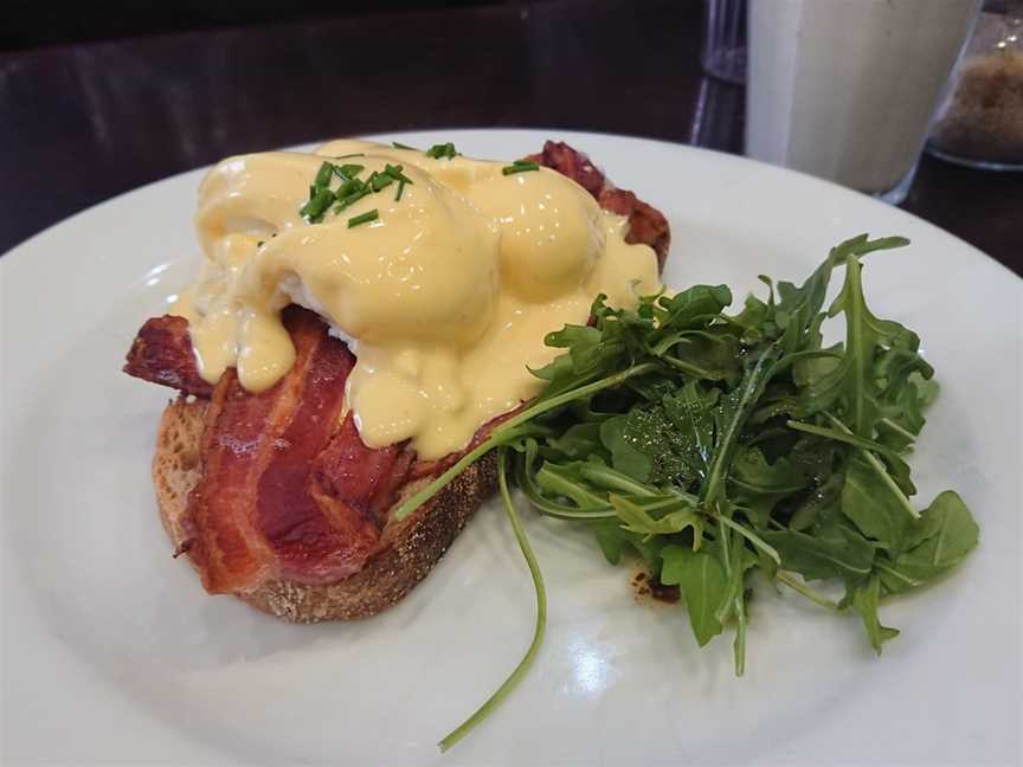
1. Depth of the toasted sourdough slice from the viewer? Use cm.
25.8 cm.
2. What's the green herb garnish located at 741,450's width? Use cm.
10.2 cm.
